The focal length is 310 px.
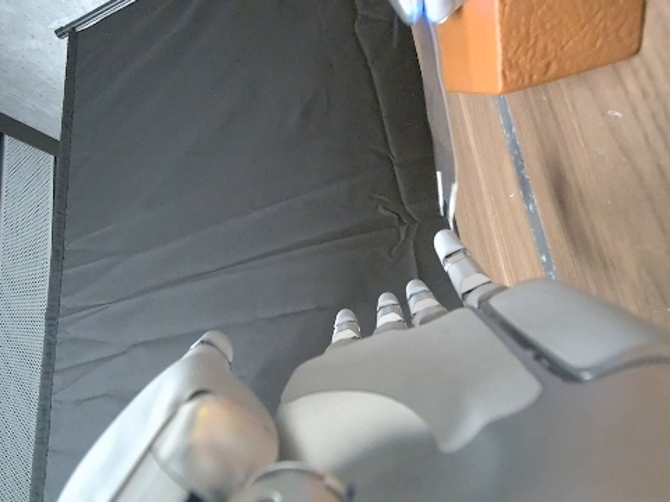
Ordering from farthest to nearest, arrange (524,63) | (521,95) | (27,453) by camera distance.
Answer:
(27,453)
(521,95)
(524,63)

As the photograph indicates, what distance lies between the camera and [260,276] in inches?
22.68

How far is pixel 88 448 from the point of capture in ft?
1.900

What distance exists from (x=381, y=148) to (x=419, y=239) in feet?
0.560

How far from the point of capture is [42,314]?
3.994 ft

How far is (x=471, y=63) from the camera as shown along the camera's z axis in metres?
0.162

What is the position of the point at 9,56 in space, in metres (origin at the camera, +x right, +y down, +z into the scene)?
(-1.091, -0.599, 1.075)

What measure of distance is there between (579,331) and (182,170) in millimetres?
736

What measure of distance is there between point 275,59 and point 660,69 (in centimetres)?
68.0

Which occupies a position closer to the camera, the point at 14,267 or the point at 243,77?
the point at 243,77

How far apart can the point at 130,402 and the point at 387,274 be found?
528mm

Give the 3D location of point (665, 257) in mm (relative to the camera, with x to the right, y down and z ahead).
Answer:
(139, 3, 128)

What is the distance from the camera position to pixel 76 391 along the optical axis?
615 mm

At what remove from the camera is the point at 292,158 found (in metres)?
0.609

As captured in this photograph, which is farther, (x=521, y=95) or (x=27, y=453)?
(x=27, y=453)

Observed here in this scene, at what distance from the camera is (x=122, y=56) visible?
0.822m

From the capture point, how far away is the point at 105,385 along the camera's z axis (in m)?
0.601

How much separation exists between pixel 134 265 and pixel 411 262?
1.827 feet

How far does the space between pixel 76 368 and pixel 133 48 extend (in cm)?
71.9

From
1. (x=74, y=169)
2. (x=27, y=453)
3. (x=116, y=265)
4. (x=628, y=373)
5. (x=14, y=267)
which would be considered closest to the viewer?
(x=628, y=373)

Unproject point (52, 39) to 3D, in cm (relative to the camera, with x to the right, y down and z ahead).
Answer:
(-92.1, -63.3, 104.5)

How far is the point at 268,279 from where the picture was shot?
0.572 m

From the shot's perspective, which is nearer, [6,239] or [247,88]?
[247,88]
